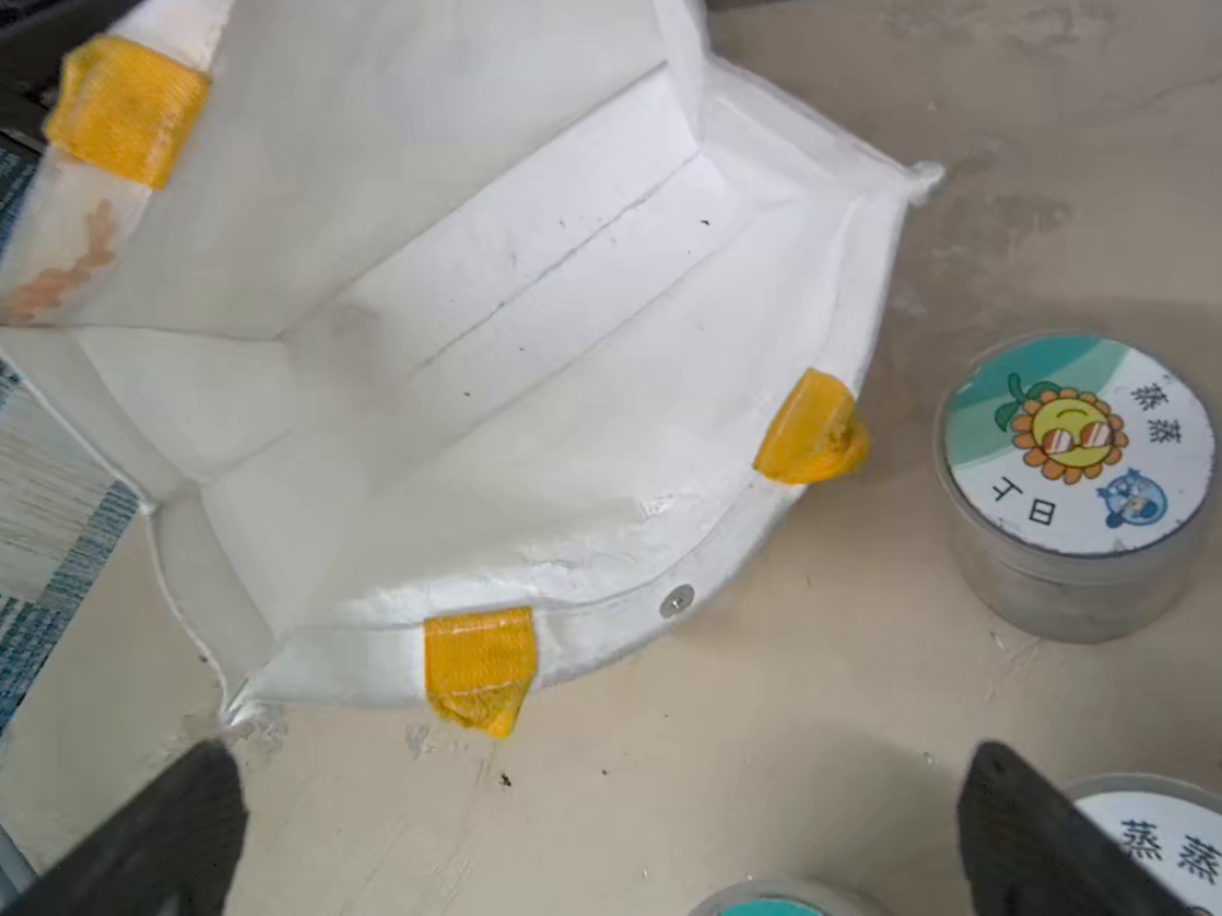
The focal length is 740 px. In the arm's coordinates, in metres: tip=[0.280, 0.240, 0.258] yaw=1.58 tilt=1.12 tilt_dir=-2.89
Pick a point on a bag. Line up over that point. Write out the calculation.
Bag: at (471, 237)
Spot straight below the gripper: (896, 879)
Gap right in the picture: about -0.136 m
Gap up in the picture: about 0.255 m
Picture right, in the arm's axes = (cos(yaw), sin(yaw)) = (cos(1.58), sin(1.58)) = (-0.009, 1.000)
Picture up, in the arm's axes = (-sin(yaw), cos(yaw)) = (-1.000, -0.009)
Move = gap right * picture right + gap up * picture up = -0.136 * (-0.009, 1.000) + 0.255 * (-1.000, -0.009) = (-0.254, -0.138) m
Target = tip + move = (0.280, 0.240) + (-0.254, -0.138) = (0.026, 0.102) m
Distance to move = sqrt((-0.254)^2 + (-0.138)^2) = 0.289 m
Lined up before moving (within 0.02 m)? 0.289 >= 0.02, so no
